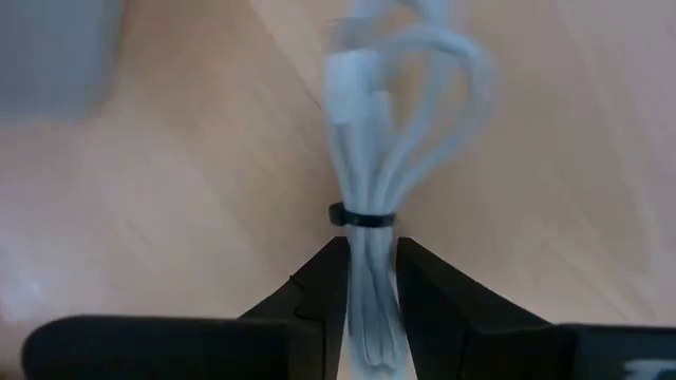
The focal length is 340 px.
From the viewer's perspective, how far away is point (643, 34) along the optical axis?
0.274 feet

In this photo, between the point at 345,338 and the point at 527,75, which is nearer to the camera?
the point at 527,75

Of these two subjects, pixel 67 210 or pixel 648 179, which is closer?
pixel 648 179

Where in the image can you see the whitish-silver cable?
(369, 211)

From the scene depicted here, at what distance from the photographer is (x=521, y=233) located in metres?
0.097

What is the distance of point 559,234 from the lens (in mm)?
95

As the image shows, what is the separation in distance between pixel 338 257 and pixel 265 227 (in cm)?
3.3

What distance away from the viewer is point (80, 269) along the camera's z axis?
0.124 metres

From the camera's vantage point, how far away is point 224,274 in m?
0.115

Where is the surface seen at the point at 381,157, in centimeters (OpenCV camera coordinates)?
(1.2, -1.1, 10.3)

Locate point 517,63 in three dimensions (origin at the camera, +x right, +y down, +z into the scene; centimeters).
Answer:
(4.6, -3.4, 8.9)

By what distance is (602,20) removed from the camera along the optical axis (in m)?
0.084

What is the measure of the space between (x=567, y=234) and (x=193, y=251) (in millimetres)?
115

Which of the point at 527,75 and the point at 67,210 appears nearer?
the point at 527,75

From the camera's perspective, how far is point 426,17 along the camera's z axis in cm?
9.6

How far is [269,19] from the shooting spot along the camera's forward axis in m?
0.099

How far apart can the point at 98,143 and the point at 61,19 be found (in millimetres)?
39

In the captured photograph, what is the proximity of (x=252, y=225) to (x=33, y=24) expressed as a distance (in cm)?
9.5
